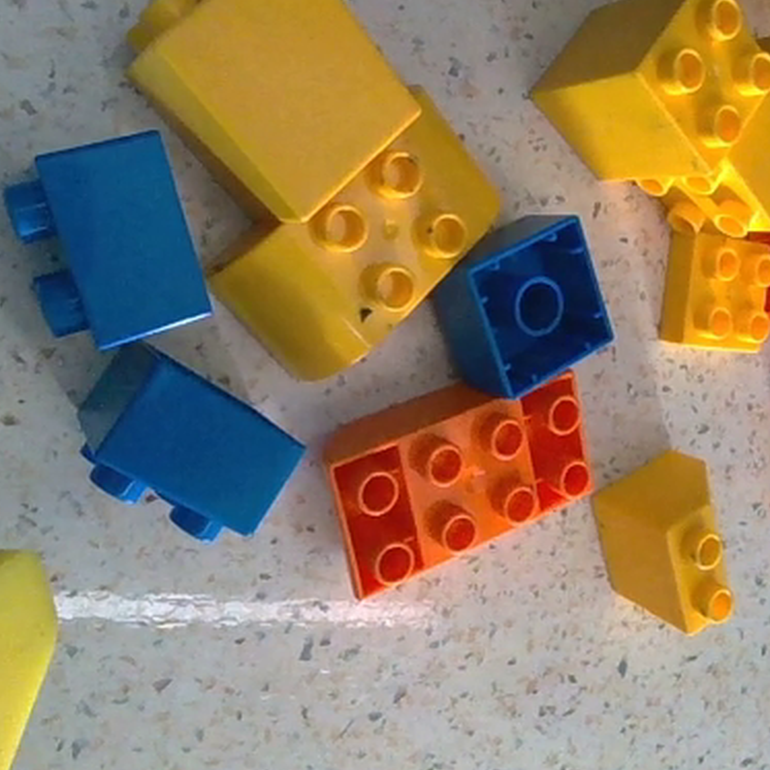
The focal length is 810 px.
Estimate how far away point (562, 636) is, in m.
0.219
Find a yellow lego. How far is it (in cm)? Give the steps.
Position in the image: (661, 539)
Edge pixels: (645, 466), (679, 627)
Apparent span = √((679 − 645)² + (627 − 466)²) = 165 px
Real span ≈ 4.2 cm
Distance from the camera = focal length × real span ÷ apparent span = 810 × 4.2 ÷ 165 = 20.6 cm
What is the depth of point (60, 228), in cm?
12.3
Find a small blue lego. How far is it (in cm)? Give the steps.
Position in the image: (523, 312)
Edge pixels: (444, 334), (596, 281)
Apparent span = √((596 − 444)² + (334 − 281)²) = 161 px
Real span ≈ 3.7 cm
Distance from the camera = focal length × real span ÷ apparent span = 810 × 3.7 ÷ 161 = 18.6 cm
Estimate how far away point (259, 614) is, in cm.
17.6
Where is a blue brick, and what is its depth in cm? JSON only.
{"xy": [166, 430], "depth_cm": 13.3}
